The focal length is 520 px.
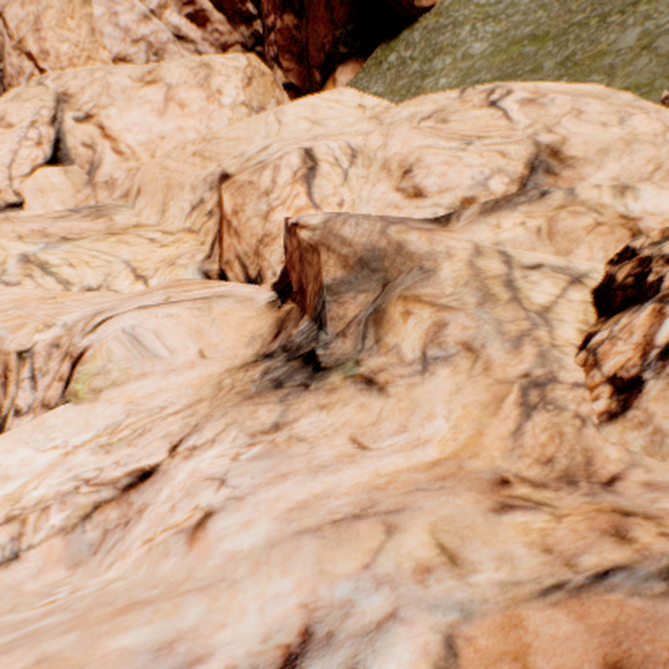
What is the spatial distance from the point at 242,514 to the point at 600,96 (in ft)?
52.7

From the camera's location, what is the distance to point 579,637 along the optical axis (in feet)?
7.93

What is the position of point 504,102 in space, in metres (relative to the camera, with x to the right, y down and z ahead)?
(4.89, -6.66, 14.46)

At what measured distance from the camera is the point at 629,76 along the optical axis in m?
16.6

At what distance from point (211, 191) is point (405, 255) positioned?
35.4 ft

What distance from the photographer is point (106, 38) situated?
194ft

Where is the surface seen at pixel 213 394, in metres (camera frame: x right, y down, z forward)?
(-2.10, 1.04, 9.20)

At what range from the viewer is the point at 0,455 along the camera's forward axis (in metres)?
8.31

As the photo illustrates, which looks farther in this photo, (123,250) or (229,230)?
(123,250)

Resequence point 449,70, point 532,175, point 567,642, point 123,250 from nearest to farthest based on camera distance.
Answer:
point 567,642 → point 532,175 → point 123,250 → point 449,70

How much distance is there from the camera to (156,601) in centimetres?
396

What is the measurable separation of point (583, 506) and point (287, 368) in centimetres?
546

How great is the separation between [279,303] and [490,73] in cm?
1915

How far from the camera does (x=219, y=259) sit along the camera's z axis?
15.2 metres

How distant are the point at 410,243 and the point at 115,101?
26.2m

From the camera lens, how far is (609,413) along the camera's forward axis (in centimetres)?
487

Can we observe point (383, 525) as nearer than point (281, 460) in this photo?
Yes

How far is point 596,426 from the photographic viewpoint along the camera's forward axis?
490 cm

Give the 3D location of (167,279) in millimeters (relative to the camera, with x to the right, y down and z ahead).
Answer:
(-4925, -1655, 15595)

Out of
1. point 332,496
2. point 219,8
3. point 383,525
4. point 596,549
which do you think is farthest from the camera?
point 219,8

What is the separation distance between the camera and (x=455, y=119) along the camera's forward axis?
1459 cm

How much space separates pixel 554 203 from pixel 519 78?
15.8m

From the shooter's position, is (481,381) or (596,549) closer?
(596,549)
